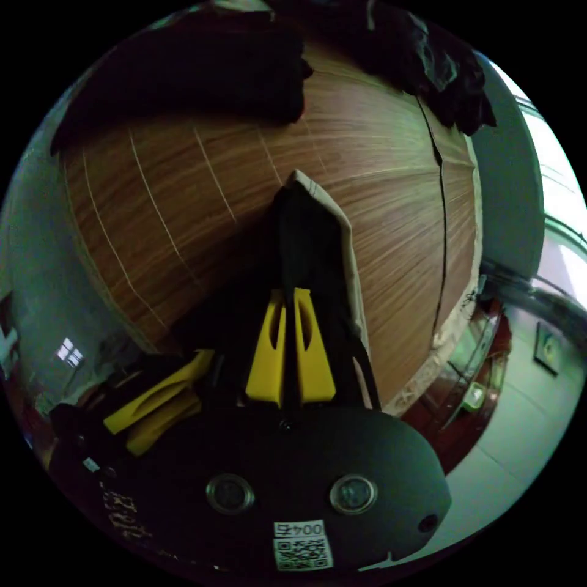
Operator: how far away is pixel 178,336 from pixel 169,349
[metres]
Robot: Measured point to point, pixel 169,349 and pixel 178,336 are 0.026m apart.
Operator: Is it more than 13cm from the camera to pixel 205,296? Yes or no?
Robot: Yes
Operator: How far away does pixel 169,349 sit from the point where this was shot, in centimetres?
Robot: Pixel 169,349 has a depth from the camera of 18.1cm.
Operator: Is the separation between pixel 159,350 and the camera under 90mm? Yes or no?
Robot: No
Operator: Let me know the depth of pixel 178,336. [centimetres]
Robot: Seen from the camera, pixel 178,336 lies at a depth of 18.3cm.
